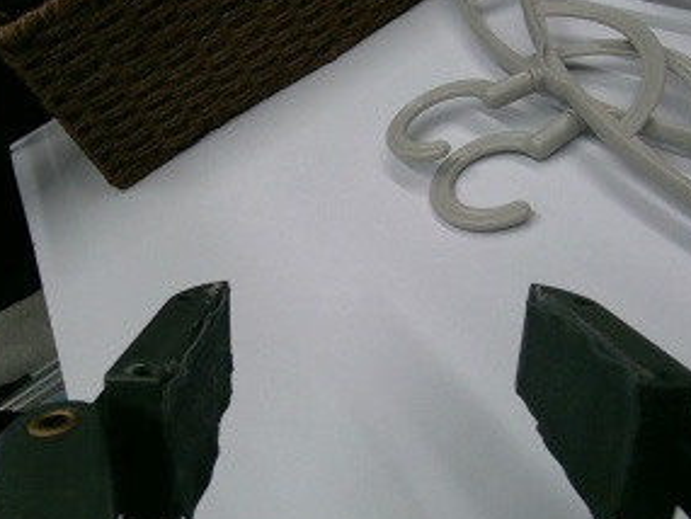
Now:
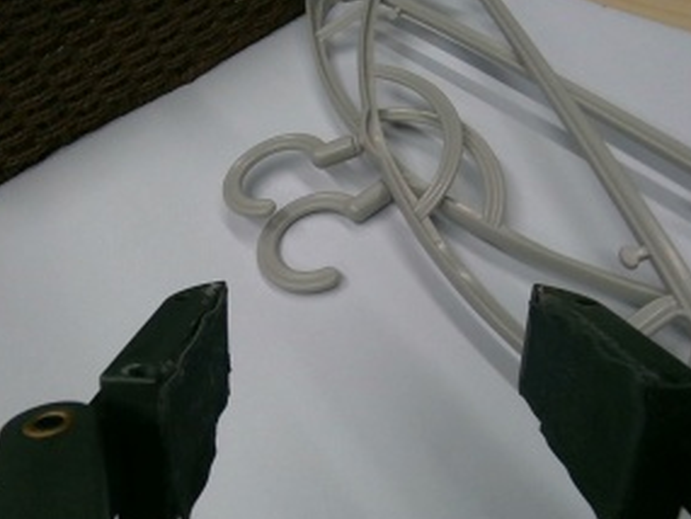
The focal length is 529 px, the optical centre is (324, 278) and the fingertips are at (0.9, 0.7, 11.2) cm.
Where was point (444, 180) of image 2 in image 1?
[648, 101]
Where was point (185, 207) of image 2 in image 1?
[343, 166]
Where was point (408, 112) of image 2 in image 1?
[587, 46]
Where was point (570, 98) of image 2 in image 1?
out of view
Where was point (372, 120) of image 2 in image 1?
[549, 53]
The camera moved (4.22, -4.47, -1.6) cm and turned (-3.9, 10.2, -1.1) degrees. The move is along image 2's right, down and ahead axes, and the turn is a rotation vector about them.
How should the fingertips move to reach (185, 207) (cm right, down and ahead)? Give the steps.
Match in image 1: (343, 166)
Lens distortion: small
With the camera's turn undone = (343, 166) rotated by (3.9, -10.2, 1.1) degrees = (250, 126)
Shift in y = 126 - 207 = -81 px
Pixels from centre = 126 - 278 = -152 px
Depth = (focal length * move down - pixels from centre * move ahead) / shift = (529 * (-4.47) - (-152) * (-1.6)) / (-81) = (-2364.63 - 243.2) / (-81) = -2607.83 / (-81) = 32.2 cm
Right of the camera = (x - centre x) * depth / focal length = (185 - 324) * 32.2 / 529 = -8.5 cm
Down from the camera = (y - centre y) * depth / focal length = (207 - 278) * 32.2 / 529 = -4.3 cm
Offset = (right, down, depth) - fingertips = (-8.5, -4.3, 32.2) - (0.9, 0.7, 11.2) = (-9.4, -5.0, 21.0) cm
Between the fingers? no
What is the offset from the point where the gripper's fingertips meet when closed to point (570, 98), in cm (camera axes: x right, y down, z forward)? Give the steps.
Match in image 1: out of view, so can't triangulate
Depth by eye ~ 26.4 cm
Right of the camera ~ 12.4 cm
Down from the camera ~ -9.1 cm
Offset = (right, down, depth) - fingertips = (12.4, -9.1, 26.4) - (0.9, 0.7, 11.2) = (11.5, -9.8, 15.2) cm
Between the fingers? no
